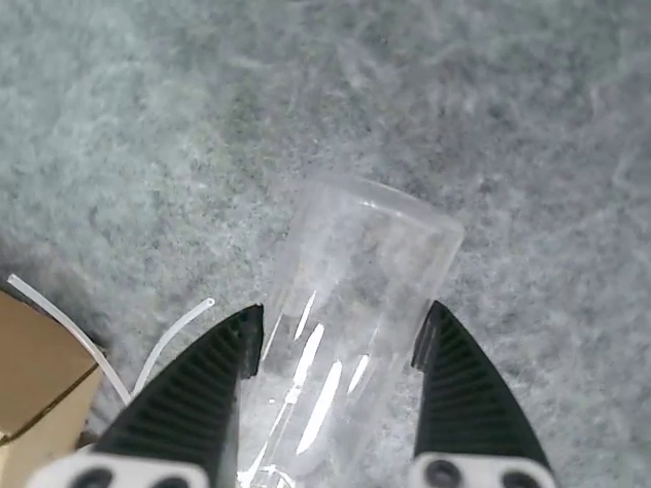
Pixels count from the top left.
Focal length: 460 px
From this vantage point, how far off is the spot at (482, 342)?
6 inches
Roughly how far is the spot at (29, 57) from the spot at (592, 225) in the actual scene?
8 inches
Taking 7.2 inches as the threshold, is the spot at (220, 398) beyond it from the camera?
no
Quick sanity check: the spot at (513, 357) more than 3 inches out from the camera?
yes
